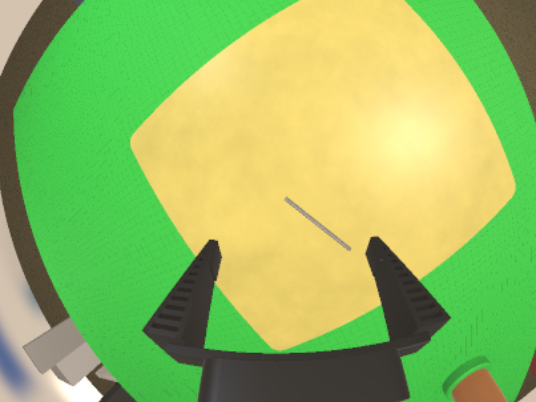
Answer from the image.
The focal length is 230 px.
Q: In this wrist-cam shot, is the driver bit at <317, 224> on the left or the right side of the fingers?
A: right
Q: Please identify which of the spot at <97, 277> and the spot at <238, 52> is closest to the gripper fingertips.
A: spot at <238, 52>
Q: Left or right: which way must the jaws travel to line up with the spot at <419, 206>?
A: right
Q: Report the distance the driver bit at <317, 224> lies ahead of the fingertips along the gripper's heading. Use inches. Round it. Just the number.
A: 2
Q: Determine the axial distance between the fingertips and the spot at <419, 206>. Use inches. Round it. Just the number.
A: 2
